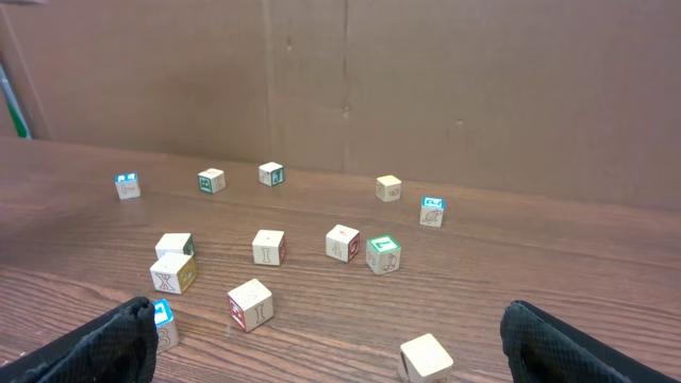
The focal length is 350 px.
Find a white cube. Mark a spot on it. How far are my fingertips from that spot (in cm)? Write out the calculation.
Where the fingertips would meet: pixel (336, 316), depth ≈ 9.5 cm
White cube: pixel (249, 298), depth ≈ 31.4 cm
Ahead = object depth − fingertip depth = 31.4 − 9.5 = 21.9 cm
Right of the fingertips ≈ -8.0 cm
Down from the fingertips ≈ 6.4 cm
Distance = √(ahead² + right² + down²) = √(21.9² + (-8.0)² + 6.4²) = 24.2 cm
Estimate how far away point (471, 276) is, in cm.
38.7
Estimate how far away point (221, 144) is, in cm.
70.4
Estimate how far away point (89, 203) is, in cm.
53.3
